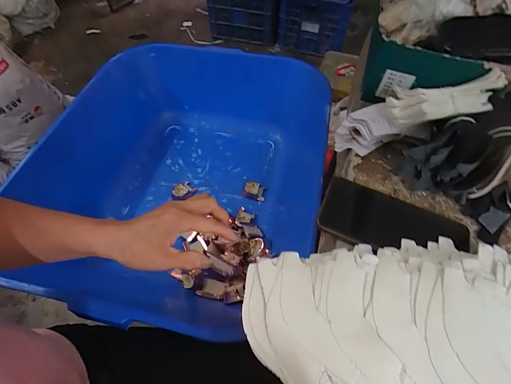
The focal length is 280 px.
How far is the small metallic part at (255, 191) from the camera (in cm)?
62.7
